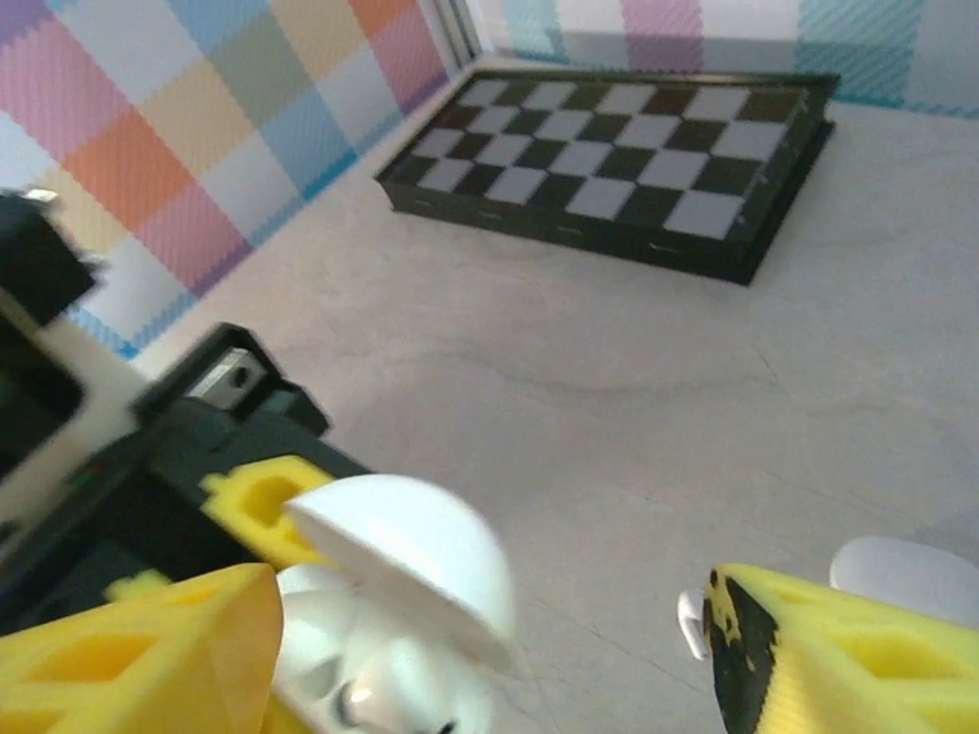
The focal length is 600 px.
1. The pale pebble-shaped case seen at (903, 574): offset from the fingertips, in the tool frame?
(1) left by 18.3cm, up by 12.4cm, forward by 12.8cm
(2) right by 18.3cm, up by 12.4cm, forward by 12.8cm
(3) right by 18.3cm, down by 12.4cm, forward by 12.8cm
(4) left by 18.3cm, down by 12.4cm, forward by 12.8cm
3
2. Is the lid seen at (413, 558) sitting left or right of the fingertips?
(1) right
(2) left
2
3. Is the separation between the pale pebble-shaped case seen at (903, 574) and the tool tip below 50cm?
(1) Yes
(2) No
1
